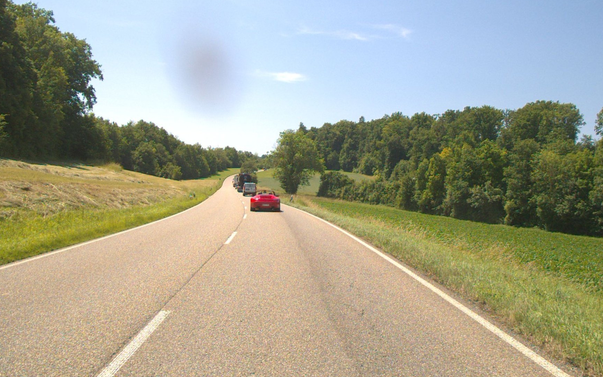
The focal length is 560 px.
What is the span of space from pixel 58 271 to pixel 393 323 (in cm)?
644

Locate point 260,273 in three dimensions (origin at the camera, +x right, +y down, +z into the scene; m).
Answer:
(-0.72, 1.43, 9.97)

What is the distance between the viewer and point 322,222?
80.6 ft

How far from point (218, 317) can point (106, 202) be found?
24.6 m

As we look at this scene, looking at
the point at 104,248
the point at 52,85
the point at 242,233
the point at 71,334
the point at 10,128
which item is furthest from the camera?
the point at 52,85

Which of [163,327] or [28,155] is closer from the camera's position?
[163,327]

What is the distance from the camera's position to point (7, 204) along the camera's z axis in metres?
18.7

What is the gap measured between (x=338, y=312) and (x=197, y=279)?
10.3ft

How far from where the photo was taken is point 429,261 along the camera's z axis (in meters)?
11.1

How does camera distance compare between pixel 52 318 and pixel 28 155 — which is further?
pixel 28 155

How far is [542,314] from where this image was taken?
20.9 ft

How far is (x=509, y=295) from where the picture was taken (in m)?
7.49

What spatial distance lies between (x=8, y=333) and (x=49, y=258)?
6405mm

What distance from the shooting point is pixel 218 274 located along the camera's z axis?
32.3 ft

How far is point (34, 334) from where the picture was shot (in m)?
5.83

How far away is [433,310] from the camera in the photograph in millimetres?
7096

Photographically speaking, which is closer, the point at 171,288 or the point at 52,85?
the point at 171,288

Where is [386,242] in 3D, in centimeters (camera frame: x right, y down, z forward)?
(224, 136, 1479)

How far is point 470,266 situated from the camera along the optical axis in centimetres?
1011

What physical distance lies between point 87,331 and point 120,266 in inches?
195

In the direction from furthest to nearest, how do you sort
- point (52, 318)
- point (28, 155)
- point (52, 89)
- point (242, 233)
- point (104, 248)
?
1. point (52, 89)
2. point (28, 155)
3. point (242, 233)
4. point (104, 248)
5. point (52, 318)

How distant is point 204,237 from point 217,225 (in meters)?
4.93

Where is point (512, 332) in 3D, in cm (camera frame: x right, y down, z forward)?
(227, 147, 599)
